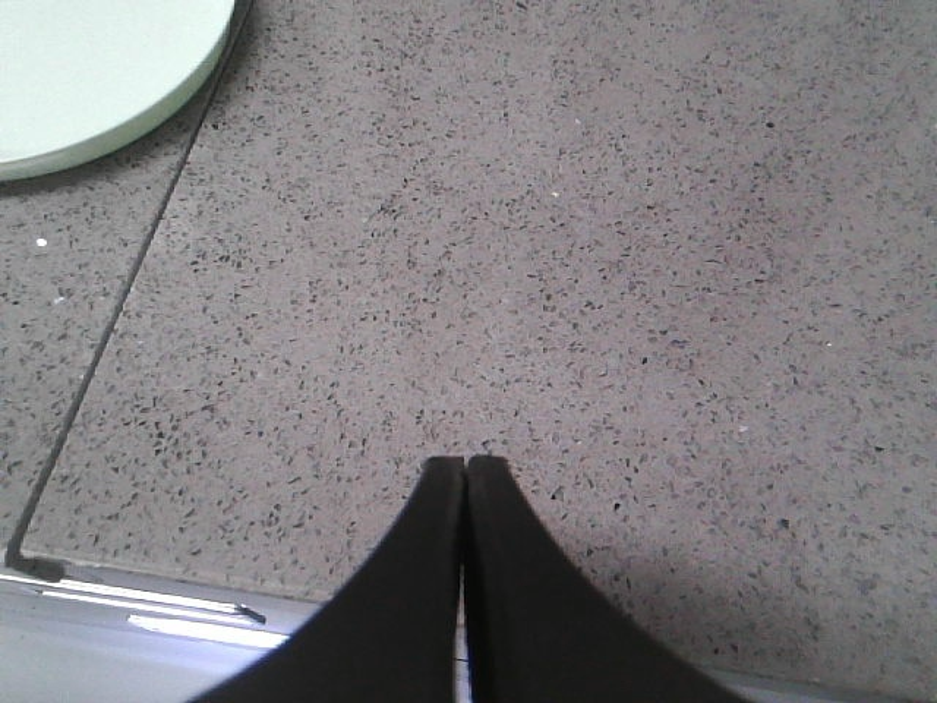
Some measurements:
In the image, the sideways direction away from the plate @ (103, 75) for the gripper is right.
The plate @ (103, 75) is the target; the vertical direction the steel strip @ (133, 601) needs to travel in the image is up.
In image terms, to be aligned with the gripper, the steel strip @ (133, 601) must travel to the right.
